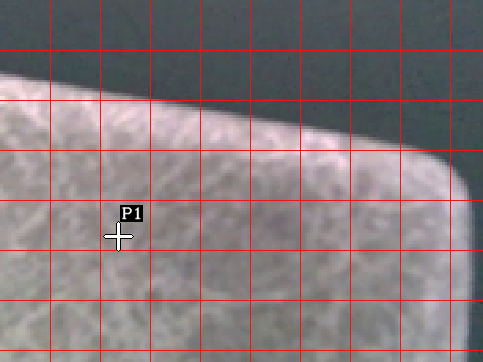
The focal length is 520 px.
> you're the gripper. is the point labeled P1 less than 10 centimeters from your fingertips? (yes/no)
Yes.
